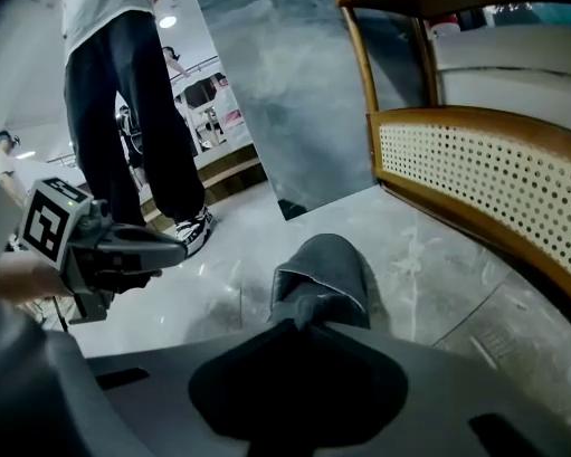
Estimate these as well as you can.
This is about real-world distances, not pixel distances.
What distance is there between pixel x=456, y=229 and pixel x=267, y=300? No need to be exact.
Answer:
35 cm
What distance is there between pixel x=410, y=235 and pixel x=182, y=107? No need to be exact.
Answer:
208 cm
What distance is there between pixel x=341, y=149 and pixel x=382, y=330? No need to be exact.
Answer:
37 cm
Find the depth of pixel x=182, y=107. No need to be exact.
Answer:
137 cm
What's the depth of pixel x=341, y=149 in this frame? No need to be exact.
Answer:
37 cm
